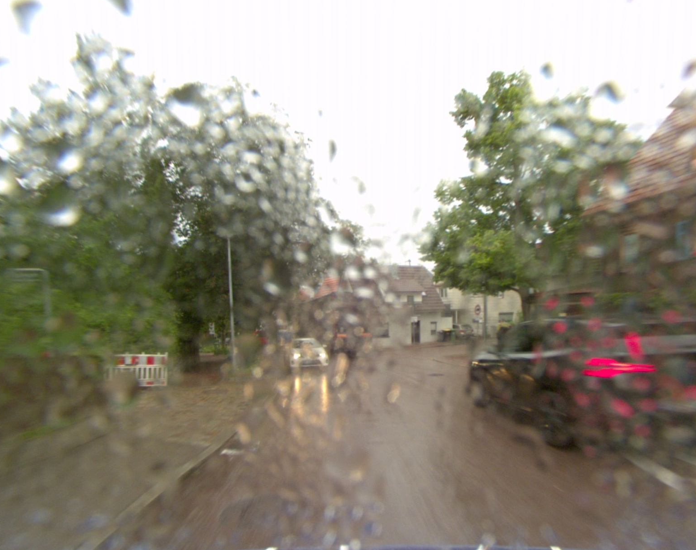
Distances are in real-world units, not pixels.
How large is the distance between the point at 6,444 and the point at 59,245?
29.6 feet

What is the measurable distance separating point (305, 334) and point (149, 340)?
61.5 ft

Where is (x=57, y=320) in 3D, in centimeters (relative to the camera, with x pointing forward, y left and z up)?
(1109, 794, -130)

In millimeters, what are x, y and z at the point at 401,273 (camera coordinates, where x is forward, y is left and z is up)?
(37607, -4803, -111)

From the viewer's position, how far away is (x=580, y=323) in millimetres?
16468

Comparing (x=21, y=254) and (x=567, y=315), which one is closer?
(x=21, y=254)

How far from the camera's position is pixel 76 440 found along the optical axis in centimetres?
532

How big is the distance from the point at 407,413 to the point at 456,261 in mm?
13646

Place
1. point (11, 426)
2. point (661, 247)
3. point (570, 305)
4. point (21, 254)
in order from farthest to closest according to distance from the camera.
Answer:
1. point (570, 305)
2. point (661, 247)
3. point (21, 254)
4. point (11, 426)

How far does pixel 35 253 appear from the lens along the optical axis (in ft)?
37.0

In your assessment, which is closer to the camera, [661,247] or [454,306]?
[661,247]

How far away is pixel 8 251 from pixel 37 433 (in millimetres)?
10952

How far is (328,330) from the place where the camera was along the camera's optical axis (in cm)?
2557

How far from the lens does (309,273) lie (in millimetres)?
16981

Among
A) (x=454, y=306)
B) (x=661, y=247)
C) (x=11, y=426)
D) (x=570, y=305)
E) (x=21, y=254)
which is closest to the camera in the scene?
(x=11, y=426)

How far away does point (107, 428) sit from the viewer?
19.8ft

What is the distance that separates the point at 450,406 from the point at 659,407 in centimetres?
570

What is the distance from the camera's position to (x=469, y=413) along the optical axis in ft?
25.9

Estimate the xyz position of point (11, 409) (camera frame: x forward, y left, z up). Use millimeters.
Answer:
(4438, 3811, -1523)

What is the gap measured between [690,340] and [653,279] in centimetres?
1180

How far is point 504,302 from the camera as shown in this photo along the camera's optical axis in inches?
1553

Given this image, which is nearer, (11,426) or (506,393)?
(11,426)

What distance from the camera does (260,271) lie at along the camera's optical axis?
16741mm
